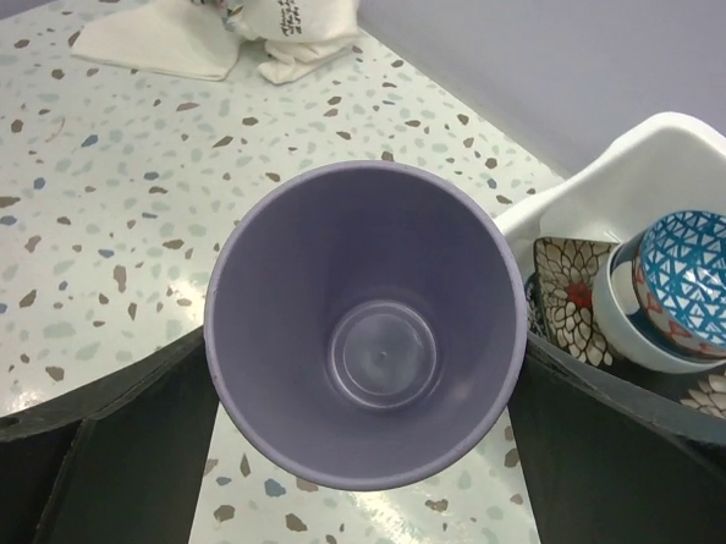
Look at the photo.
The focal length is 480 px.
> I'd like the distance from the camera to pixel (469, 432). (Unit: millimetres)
The range from the camera to pixel (469, 432) is 115 mm.
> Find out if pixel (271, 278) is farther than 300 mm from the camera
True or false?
False.
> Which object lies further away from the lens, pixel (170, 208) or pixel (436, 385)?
Of pixel (170, 208) and pixel (436, 385), the more remote from the camera is pixel (170, 208).
